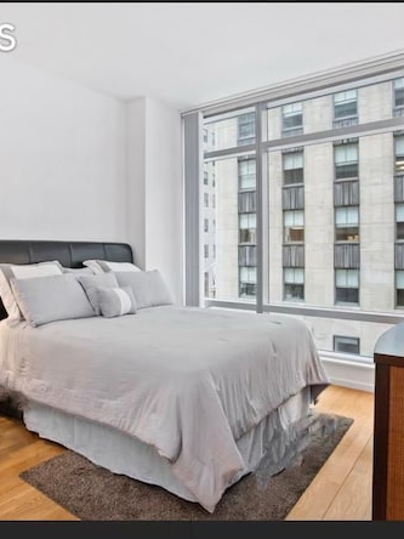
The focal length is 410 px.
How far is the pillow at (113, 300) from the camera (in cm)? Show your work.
Opposite edges: (98, 303), (135, 303)
True size ≈ 27.9 cm
Size in pixels = 135 − 98 = 37 px
Distance = focal length × true size / size in pixels = 410 × 27.9 / 37 = 309.2 cm
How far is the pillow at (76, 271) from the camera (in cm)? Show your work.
Opposite edges: (62, 271), (93, 271)
True size ≈ 26.8 cm
Size in pixels = 93 − 62 = 31 px
Distance = focal length × true size / size in pixels = 410 × 26.8 / 31 = 354.5 cm
